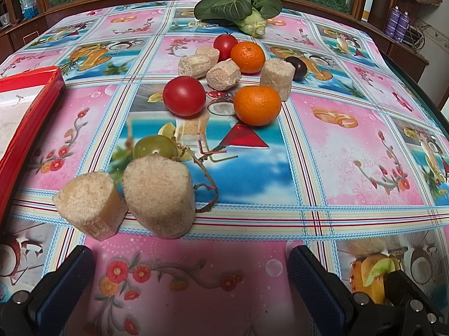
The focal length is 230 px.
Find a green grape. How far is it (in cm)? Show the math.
Location: (151, 144)
Edge pixels: (134, 146), (175, 146)
Size in pixels = 175 - 134 = 41 px
True size ≈ 2.3 cm
Distance from the camera = focal length * true size / size in pixels = 230 * 2.3 / 41 = 12.9 cm
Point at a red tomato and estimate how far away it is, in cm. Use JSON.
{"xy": [184, 97], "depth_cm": 15.6}
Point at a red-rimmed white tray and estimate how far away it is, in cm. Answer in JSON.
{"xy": [16, 102], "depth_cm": 19.8}
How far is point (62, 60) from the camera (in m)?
0.26
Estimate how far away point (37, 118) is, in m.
0.15
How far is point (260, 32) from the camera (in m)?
0.28
